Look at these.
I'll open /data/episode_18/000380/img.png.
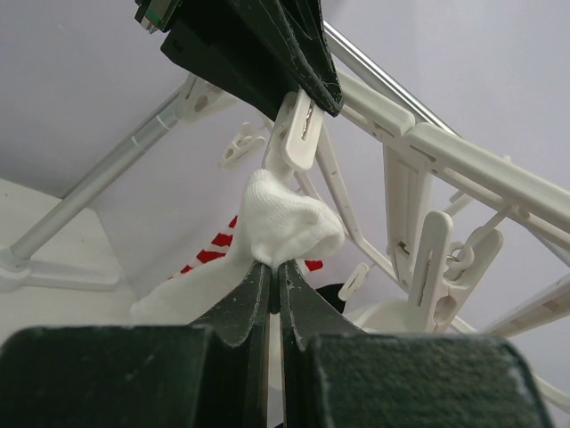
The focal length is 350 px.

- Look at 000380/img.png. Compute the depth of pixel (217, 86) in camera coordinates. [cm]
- approximately 16.7 centimeters
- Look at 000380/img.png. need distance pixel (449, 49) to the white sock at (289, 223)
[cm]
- approximately 60.9 centimeters
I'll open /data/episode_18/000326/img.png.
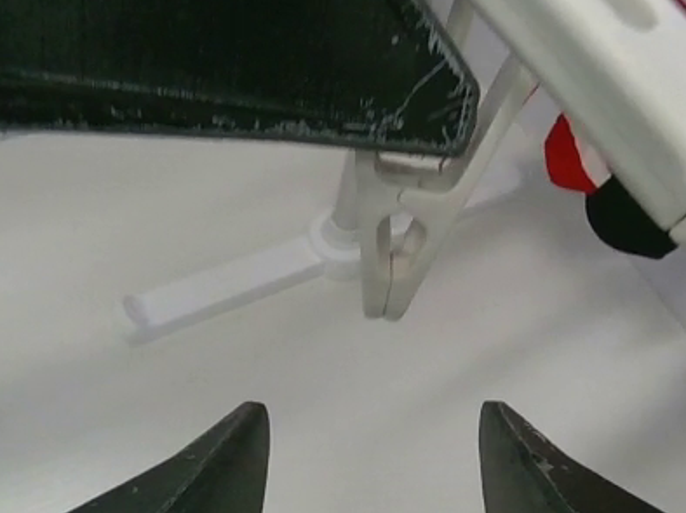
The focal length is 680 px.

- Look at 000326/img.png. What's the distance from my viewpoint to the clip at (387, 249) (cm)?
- approximately 12.1 centimeters
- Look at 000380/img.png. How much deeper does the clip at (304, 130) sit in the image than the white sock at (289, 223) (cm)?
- approximately 2.3 centimeters
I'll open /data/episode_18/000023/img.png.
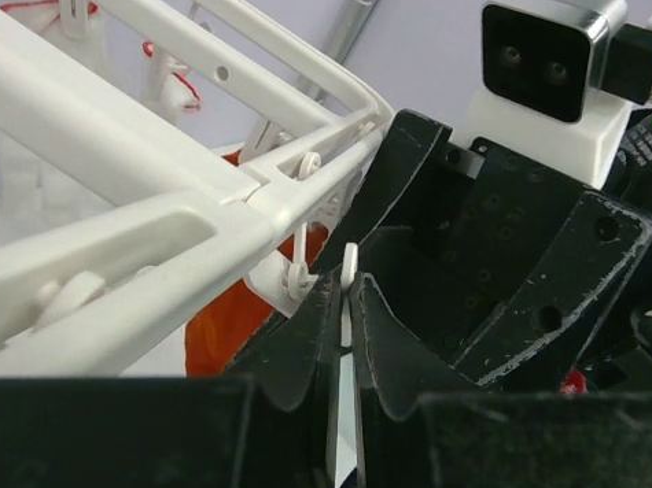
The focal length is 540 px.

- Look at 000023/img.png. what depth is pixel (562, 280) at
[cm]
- approximately 16.0 centimeters
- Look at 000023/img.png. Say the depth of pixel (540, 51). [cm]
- approximately 17.2 centimeters
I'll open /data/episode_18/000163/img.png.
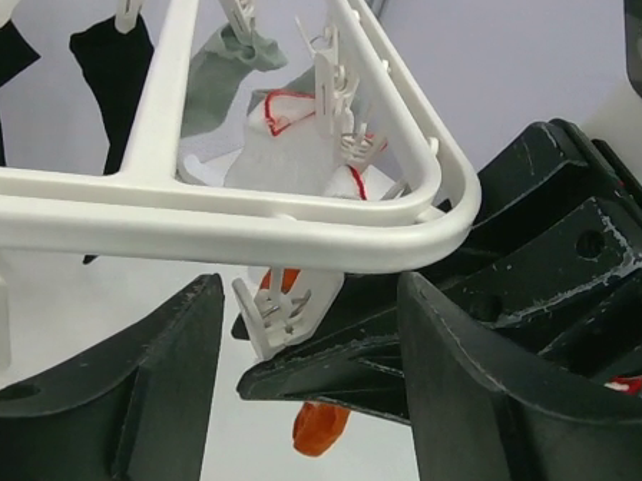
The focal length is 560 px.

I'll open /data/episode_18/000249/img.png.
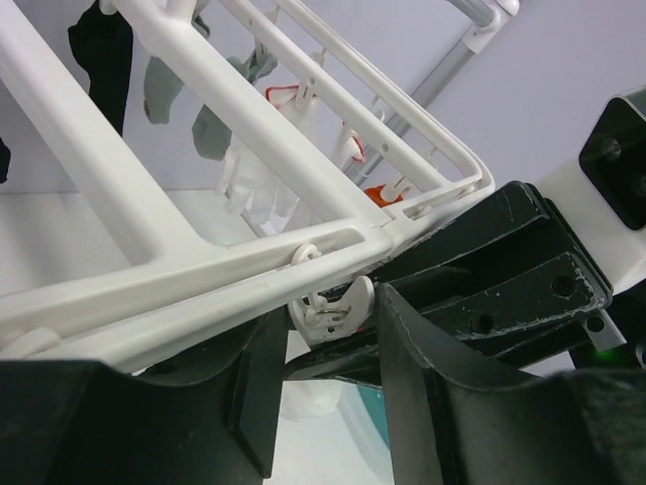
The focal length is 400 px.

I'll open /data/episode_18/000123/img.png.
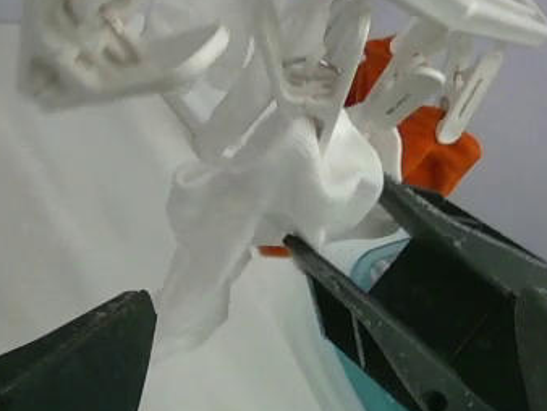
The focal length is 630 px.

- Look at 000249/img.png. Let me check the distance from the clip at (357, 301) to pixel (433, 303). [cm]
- approximately 3.8 centimeters
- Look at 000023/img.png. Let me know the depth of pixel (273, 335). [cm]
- approximately 10.1 centimeters
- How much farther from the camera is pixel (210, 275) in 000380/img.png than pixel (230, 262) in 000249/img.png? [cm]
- 4.8 centimeters
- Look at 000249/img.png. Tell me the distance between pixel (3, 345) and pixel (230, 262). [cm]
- approximately 5.0 centimeters
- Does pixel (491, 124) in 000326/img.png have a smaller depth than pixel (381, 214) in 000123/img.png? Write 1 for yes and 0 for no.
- 1
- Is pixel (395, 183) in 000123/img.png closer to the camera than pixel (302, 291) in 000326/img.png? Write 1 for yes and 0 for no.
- 1
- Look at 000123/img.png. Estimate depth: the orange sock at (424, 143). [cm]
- approximately 32.5 centimeters
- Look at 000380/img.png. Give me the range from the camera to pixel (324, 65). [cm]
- approximately 16.1 centimeters
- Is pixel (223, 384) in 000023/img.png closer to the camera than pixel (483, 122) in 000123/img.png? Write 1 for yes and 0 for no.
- 1
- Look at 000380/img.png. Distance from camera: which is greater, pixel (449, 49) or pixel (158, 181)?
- pixel (158, 181)
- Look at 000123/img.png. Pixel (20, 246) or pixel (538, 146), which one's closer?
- pixel (20, 246)
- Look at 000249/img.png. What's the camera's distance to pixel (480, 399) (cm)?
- approximately 4.6 centimeters
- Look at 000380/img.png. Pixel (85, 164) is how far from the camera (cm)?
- approximately 71.2 centimeters
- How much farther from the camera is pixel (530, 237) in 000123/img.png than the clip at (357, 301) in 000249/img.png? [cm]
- 70.2 centimeters
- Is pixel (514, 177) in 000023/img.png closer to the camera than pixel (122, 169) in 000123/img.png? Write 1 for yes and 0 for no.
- 1
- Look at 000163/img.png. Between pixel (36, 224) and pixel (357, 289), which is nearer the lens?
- pixel (36, 224)
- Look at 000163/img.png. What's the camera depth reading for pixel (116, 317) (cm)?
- approximately 59.9 centimeters
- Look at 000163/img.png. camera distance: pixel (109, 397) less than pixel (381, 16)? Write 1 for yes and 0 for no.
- 1
